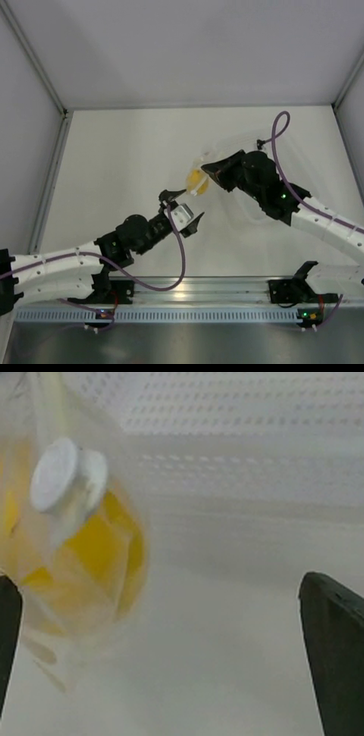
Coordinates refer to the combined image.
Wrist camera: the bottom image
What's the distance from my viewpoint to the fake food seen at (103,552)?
About 17.3 cm from the camera.
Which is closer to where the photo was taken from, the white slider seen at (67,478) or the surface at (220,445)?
Should be the white slider seen at (67,478).
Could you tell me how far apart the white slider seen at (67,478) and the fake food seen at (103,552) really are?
My estimate is 5.6 cm.
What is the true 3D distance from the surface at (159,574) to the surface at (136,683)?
I'd say 8.1 cm.
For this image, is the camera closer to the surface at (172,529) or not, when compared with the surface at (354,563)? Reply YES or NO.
NO
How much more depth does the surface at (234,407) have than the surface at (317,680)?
About 34.6 cm further away.
